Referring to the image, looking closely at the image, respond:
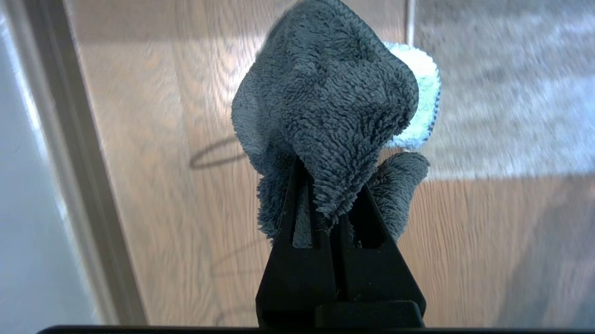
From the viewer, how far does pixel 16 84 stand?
0.984 feet

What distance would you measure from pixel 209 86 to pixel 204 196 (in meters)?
0.151

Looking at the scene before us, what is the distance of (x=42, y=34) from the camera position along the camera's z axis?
1.053ft

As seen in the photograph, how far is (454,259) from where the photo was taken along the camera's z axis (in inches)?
18.01

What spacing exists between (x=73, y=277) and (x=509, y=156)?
572 millimetres

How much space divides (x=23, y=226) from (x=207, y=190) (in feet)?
0.633

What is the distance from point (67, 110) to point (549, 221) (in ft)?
2.144

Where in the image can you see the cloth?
(325, 102)

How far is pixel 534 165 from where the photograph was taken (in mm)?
400

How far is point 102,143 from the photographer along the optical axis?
0.399m

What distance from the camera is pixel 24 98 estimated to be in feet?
1.013

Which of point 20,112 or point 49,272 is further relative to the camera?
point 49,272

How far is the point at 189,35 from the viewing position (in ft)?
1.177

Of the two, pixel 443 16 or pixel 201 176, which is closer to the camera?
pixel 443 16

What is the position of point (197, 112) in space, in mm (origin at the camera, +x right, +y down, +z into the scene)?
(-126, -78, 388)

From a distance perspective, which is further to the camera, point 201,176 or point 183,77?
point 201,176

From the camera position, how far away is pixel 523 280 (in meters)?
0.468

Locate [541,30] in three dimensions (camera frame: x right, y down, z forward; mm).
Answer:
(282, -165, 346)
